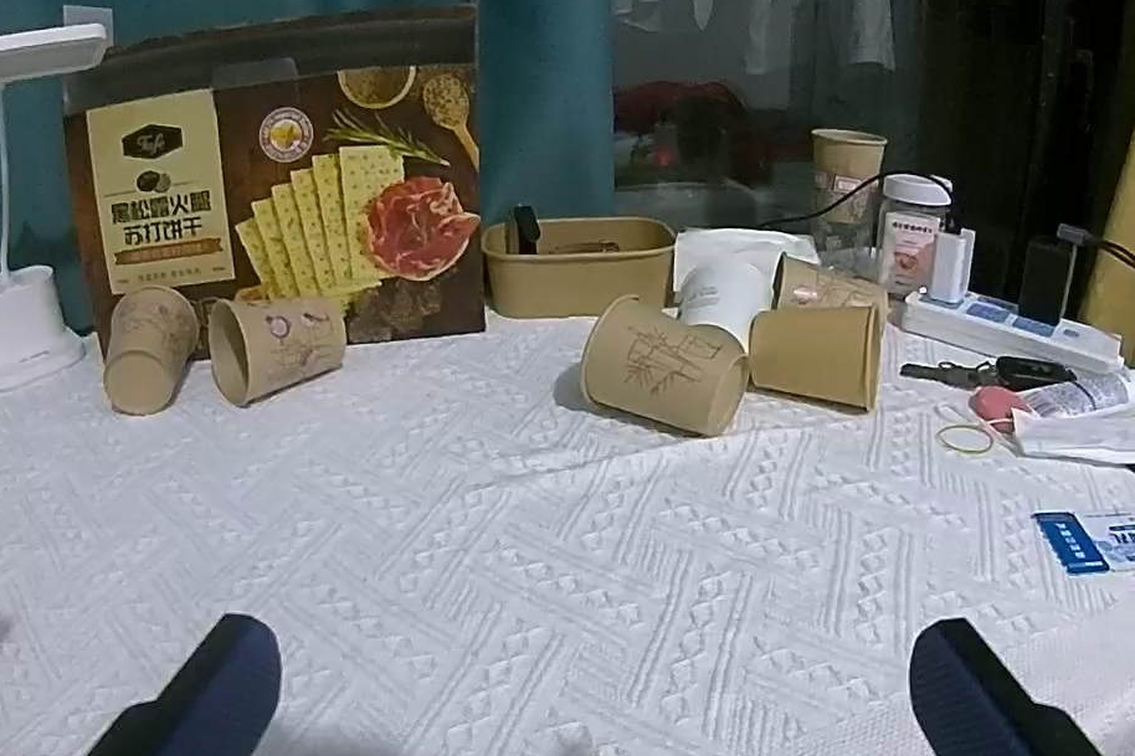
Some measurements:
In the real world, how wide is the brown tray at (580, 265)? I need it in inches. 6
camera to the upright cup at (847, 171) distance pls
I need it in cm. 68
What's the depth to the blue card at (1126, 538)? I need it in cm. 35
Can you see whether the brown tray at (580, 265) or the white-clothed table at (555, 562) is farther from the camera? brown tray
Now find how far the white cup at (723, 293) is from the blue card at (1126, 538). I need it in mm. 312
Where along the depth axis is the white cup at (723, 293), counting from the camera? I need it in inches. 21
